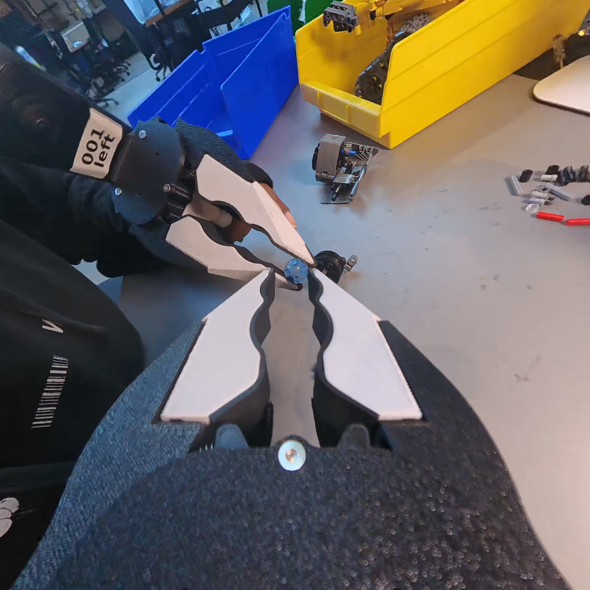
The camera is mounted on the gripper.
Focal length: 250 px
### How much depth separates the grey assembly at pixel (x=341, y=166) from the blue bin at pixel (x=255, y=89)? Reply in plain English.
The blue bin at pixel (x=255, y=89) sits 3.4 inches further back.

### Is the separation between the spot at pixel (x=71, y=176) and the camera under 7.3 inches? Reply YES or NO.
NO.

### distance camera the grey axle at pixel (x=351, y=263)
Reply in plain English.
Approximately 9.0 inches.

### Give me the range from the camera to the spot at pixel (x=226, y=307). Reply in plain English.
4.0 inches or so.

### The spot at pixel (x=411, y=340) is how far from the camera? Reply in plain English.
7.4 inches.

